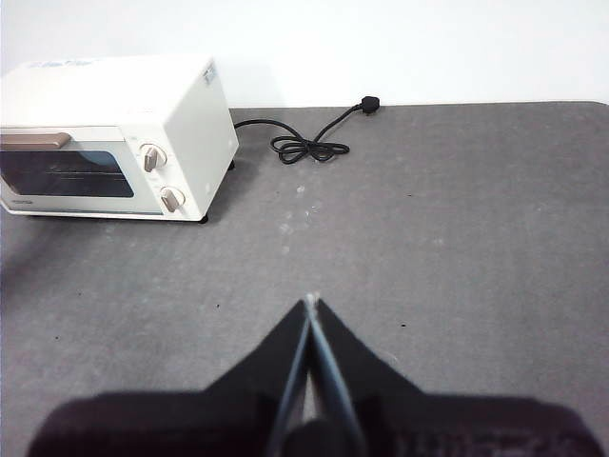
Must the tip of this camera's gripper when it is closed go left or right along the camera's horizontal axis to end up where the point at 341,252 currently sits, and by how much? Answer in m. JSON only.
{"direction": "right", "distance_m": 0.043}

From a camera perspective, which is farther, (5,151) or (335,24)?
(335,24)

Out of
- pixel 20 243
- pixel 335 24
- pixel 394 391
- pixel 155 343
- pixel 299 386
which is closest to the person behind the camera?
pixel 394 391

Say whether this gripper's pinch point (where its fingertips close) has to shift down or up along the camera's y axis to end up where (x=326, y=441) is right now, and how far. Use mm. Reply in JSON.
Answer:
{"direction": "down", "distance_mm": 23}

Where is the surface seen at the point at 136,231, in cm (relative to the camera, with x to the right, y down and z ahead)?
(-28.6, 0.8, 70.0)

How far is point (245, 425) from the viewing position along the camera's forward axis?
5.2 cm

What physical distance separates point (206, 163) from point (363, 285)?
12.10 inches

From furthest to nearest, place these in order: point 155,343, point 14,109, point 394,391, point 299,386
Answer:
point 14,109
point 155,343
point 299,386
point 394,391

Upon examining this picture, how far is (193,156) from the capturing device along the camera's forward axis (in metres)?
0.630

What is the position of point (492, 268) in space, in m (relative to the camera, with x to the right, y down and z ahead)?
(0.241, 0.055, 0.577)

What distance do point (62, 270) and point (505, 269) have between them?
25.29 inches

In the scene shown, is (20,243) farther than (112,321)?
Yes

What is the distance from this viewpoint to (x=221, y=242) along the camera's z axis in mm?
665

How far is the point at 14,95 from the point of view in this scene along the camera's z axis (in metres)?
0.647

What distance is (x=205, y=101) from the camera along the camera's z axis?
0.658 metres

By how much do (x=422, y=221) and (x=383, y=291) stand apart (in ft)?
0.475

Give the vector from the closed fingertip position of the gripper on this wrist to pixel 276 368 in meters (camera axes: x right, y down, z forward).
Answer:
(-0.007, 0.003, -0.047)

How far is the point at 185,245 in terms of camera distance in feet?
2.191

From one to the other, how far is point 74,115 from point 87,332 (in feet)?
0.952

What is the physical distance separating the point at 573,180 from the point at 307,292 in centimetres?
45.4

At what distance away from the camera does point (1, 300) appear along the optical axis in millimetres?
628

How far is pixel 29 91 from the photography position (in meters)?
0.649

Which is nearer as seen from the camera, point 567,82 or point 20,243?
point 20,243

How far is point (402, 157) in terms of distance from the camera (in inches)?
30.13

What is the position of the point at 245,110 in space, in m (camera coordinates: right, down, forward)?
(-0.147, -0.254, 0.939)

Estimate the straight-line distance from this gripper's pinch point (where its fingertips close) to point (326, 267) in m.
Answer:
0.477

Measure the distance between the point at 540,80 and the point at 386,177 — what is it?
36.6cm
